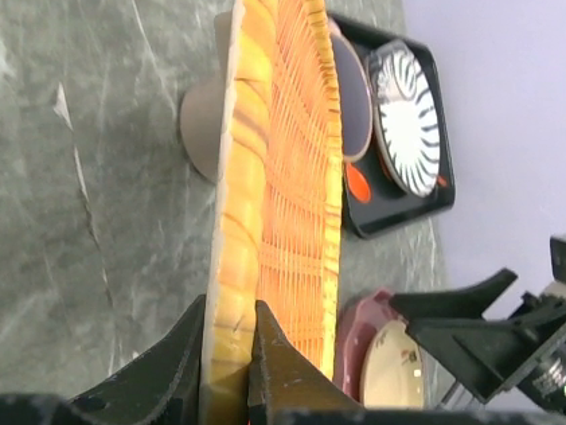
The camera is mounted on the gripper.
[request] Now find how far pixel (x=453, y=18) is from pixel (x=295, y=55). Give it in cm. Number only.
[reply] 69.3
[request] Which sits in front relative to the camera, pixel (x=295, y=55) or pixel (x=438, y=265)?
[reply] pixel (x=295, y=55)
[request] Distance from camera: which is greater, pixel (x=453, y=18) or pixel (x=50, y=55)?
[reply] pixel (x=453, y=18)
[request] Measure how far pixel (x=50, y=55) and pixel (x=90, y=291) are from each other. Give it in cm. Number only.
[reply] 14.3
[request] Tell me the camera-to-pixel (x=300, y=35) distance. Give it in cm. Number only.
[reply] 19.7
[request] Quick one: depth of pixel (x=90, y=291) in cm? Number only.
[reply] 31.1
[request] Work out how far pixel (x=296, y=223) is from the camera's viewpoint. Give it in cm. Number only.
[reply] 21.9
